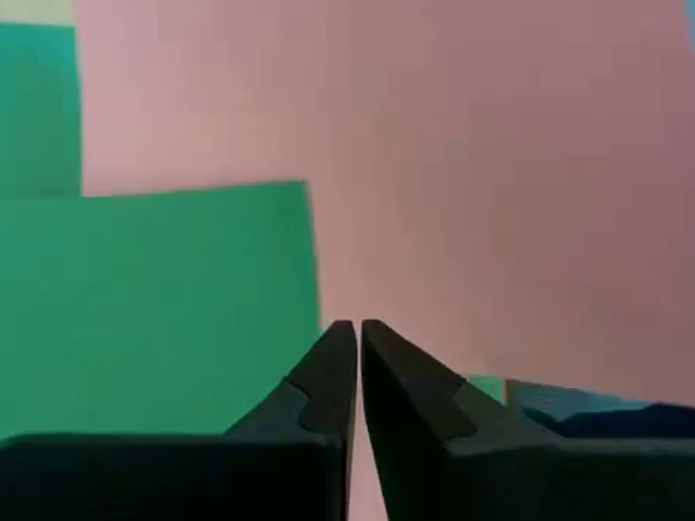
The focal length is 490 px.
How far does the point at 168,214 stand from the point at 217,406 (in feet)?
0.31

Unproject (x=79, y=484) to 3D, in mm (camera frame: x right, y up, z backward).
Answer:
(-19, -16, -33)

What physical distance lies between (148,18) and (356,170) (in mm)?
148

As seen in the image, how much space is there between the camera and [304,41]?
0.919 feet

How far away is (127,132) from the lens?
0.777 feet

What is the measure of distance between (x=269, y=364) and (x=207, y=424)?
0.118 feet

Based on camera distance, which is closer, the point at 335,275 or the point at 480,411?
the point at 480,411

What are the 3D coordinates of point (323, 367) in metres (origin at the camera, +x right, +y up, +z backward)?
(-0.004, -0.018, -0.080)

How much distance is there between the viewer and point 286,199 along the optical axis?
0.24m

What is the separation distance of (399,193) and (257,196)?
7.3 cm

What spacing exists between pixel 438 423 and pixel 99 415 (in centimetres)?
16.9

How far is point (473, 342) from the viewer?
0.23 meters

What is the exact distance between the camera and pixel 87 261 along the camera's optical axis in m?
0.21

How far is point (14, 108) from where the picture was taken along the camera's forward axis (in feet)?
0.75

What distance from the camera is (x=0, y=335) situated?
18.8 cm

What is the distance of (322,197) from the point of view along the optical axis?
247 millimetres

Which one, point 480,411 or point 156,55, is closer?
point 480,411

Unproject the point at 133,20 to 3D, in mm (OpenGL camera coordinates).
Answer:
(-121, 136, -264)

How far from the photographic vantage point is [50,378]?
7.30 inches

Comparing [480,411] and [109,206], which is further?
[109,206]

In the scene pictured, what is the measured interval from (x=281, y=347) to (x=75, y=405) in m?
0.09
